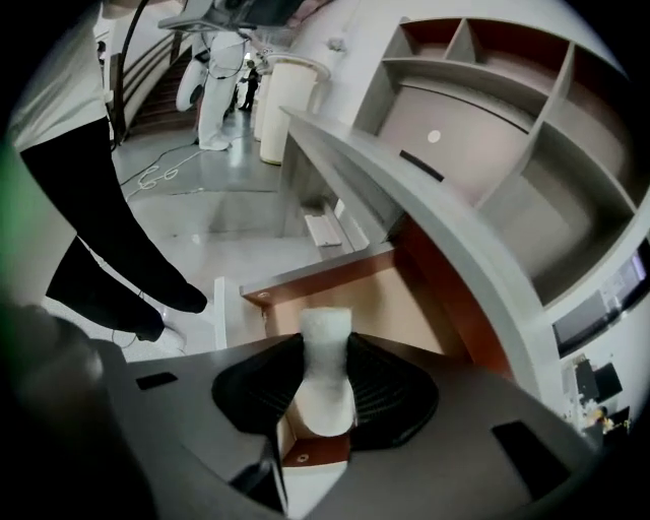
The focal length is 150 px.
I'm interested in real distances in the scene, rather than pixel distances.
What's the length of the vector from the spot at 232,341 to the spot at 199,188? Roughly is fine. approx. 33 inches
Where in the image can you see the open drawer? 396,305
